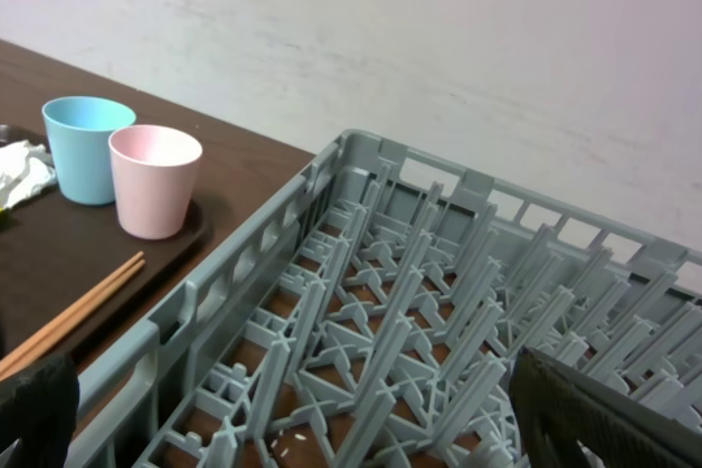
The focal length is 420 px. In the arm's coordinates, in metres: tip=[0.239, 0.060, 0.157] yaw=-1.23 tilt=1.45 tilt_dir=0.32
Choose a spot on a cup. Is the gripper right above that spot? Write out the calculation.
Cup: pixel (79, 134)
Going straight down, the gripper lands: below the image
Error right in the image ≈ -0.168 m
Error up in the image ≈ 0.268 m
Image right, in the arm's axes = (cos(yaw), sin(yaw)) = (cos(-1.23), sin(-1.23)) = (0.334, -0.942)
Image up, in the arm's axes = (-sin(yaw), cos(yaw)) = (0.942, 0.334)
Move = error right · image right + error up · image up = -0.168 · (0.334, -0.942) + 0.268 · (0.942, 0.334) = (0.196, 0.248) m
Goal = tip + move = (0.239, 0.060) + (0.196, 0.248) = (0.435, 0.308) m
Distance to move = √(0.196² + 0.248²) = 0.316 m
Lined up (within 0.02 m)? 0.316 ≥ 0.02, so no
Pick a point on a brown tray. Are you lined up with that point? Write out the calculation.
Brown tray: pixel (12, 271)
Going straight down, the gripper lands: below the image
Error right in the image ≈ -0.189 m
Error up in the image ≈ 0.188 m
Image right, in the arm's axes = (cos(yaw), sin(yaw)) = (cos(-1.23), sin(-1.23)) = (0.334, -0.942)
Image up, in the arm's axes = (-sin(yaw), cos(yaw)) = (0.942, 0.334)
Move = error right · image right + error up · image up = -0.189 · (0.334, -0.942) + 0.188 · (0.942, 0.334) = (0.114, 0.241) m
Goal = tip + move = (0.239, 0.060) + (0.114, 0.241) = (0.353, 0.301) m
Distance to move = √(0.114² + 0.241²) = 0.267 m
Lined up (within 0.02 m)? 0.267 ≥ 0.02, so no
